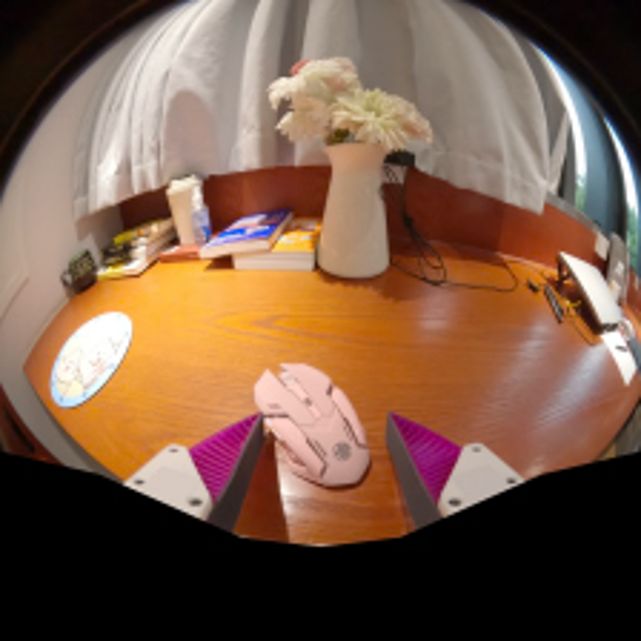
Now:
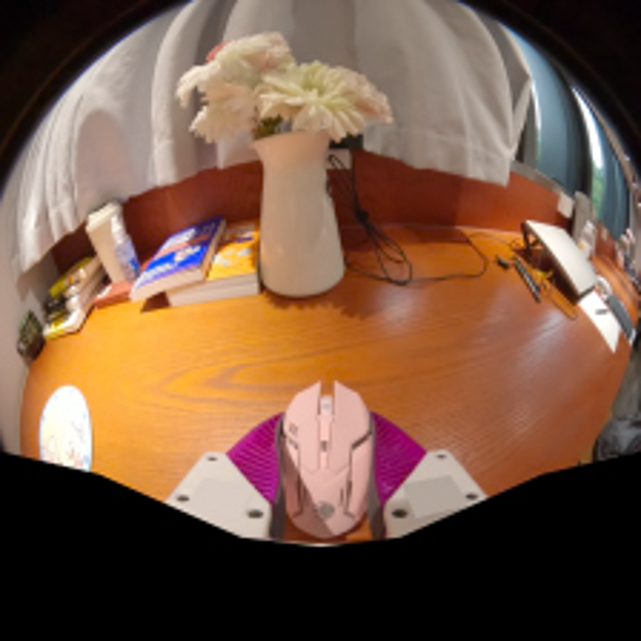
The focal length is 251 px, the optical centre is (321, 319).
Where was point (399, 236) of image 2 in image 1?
[443, 251]
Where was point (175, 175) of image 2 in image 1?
[259, 163]
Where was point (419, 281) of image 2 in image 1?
[451, 285]
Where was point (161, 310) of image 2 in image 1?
[225, 270]
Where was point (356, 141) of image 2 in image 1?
[410, 160]
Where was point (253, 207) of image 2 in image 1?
[318, 206]
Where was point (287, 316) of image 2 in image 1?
[333, 289]
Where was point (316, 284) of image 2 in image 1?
[361, 269]
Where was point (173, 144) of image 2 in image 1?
[260, 137]
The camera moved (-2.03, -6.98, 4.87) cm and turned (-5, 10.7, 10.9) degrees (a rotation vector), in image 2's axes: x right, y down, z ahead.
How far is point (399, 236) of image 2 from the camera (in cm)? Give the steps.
In image 1: (443, 251)
Lens distortion: too large to triangulate
Estimated depth ≈ 49.6 cm
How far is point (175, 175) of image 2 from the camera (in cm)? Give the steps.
In image 1: (259, 163)
Lens distortion: too large to triangulate
Estimated depth ≈ 25.6 cm
